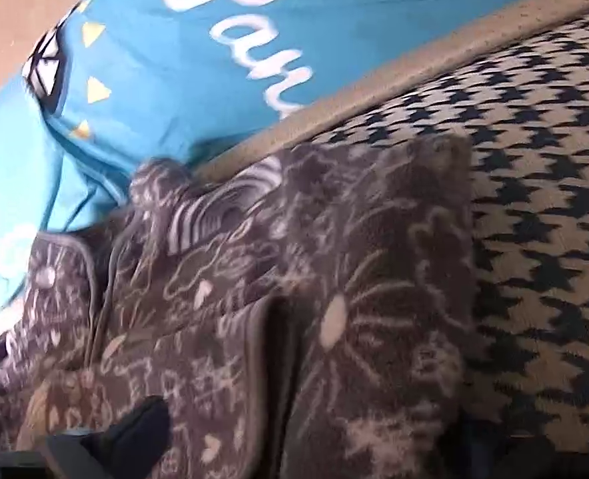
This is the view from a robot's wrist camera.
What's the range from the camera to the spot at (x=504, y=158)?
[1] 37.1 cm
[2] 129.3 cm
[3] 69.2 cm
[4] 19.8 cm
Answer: [4]
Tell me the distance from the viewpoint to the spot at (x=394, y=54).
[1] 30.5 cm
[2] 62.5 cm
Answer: [1]
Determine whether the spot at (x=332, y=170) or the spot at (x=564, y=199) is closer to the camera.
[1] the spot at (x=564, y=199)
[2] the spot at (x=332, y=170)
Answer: [1]
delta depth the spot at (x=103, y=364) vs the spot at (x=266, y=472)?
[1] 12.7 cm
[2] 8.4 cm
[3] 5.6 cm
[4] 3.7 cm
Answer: [2]
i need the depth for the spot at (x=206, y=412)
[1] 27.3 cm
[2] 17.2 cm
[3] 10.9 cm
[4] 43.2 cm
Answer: [2]
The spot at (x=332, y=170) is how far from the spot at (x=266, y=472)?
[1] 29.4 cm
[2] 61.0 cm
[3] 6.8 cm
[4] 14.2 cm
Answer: [4]
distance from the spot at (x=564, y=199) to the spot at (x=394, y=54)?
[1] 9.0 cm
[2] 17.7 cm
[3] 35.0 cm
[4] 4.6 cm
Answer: [2]
